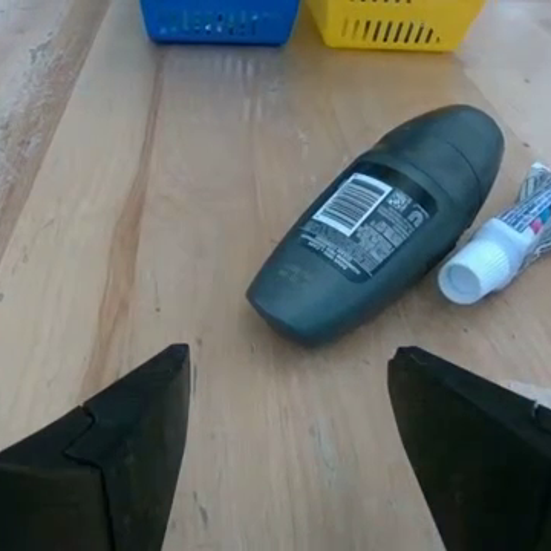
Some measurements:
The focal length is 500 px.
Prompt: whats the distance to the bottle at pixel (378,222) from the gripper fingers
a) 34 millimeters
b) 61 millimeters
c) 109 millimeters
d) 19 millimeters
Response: b) 61 millimeters

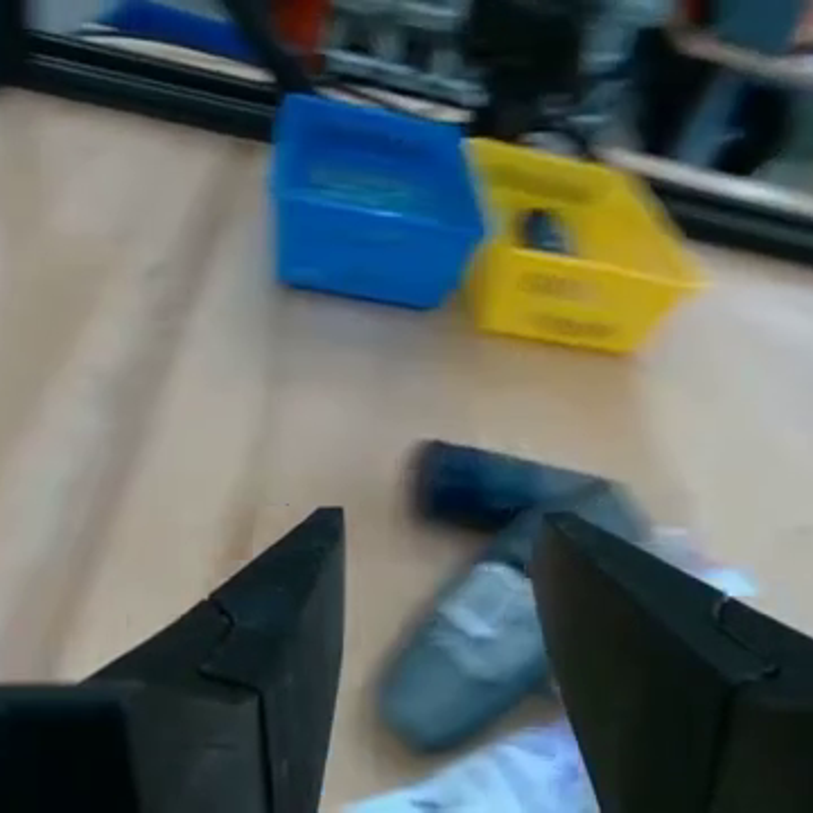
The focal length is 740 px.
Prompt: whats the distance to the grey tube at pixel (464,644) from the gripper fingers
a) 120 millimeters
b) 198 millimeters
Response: a) 120 millimeters

